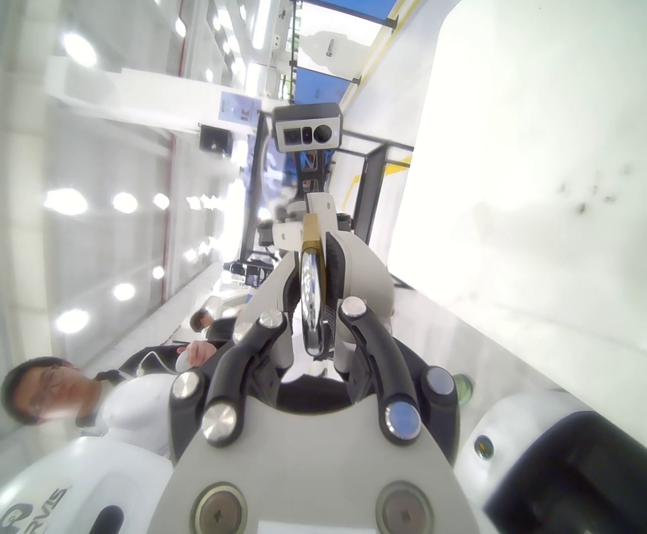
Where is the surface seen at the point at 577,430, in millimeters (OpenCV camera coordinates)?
(491, 329, 413)

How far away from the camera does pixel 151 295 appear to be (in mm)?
4374

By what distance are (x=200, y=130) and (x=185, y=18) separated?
2117mm

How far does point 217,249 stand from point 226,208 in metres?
1.03

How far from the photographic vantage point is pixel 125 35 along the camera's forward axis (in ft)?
9.64

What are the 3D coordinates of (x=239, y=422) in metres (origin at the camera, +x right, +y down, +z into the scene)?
(-0.020, 0.040, 0.057)

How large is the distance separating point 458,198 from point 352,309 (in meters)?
0.41

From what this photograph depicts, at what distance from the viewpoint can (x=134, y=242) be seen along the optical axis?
152.12 inches

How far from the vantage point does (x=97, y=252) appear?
3.28 meters

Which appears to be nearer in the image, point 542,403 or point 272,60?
point 542,403

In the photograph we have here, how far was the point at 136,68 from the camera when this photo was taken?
322.1 centimetres

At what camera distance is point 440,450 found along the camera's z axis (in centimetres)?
5.3

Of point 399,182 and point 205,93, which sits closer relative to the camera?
point 399,182

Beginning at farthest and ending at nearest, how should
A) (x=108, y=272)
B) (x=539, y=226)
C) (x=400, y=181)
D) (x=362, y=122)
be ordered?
(x=108, y=272), (x=362, y=122), (x=400, y=181), (x=539, y=226)

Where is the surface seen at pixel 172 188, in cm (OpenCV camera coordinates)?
(-272.8, -126.7, 436.9)

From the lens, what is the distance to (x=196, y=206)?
199.64 inches

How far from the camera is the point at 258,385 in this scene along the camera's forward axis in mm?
73

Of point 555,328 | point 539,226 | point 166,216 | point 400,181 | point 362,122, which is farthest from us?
point 166,216

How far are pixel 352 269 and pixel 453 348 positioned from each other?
1280 millimetres

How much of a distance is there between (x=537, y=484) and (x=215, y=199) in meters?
6.01

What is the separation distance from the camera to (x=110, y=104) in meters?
2.90

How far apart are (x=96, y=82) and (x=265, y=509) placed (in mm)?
4452

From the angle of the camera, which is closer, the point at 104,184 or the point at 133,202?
the point at 104,184
